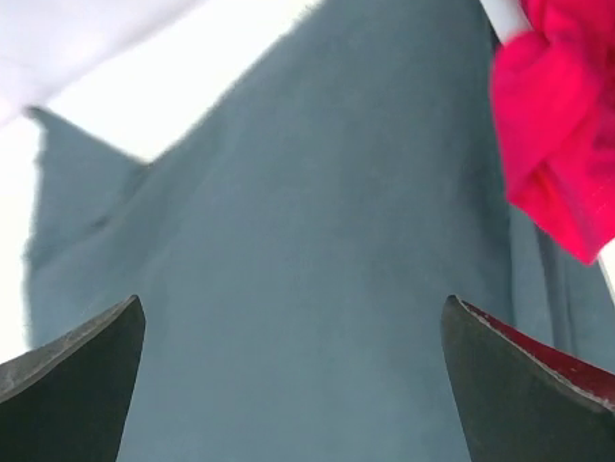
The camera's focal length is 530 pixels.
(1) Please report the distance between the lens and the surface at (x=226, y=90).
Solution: 526 mm
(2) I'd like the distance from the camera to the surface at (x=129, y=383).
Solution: 137 mm
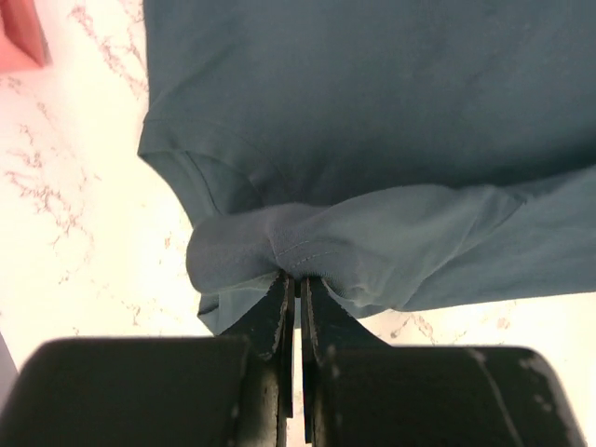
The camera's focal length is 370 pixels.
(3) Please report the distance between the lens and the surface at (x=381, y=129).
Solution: 281 mm
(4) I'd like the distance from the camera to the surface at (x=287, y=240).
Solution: 170 mm
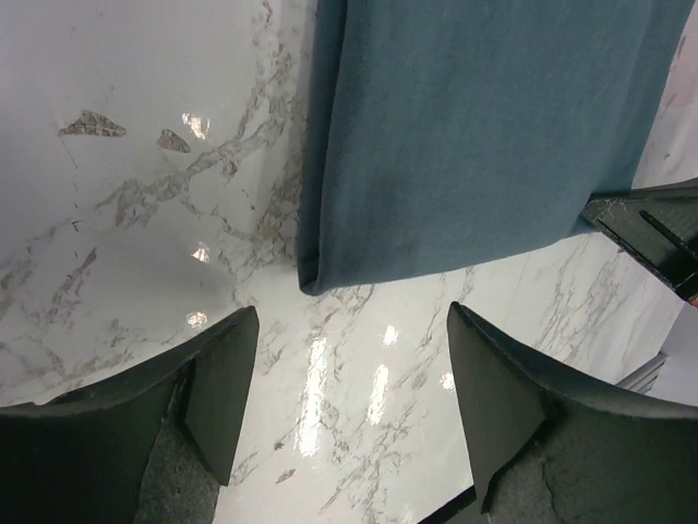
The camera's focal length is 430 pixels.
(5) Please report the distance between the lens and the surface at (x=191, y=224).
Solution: 135 mm
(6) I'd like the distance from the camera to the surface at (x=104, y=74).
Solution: 106 mm
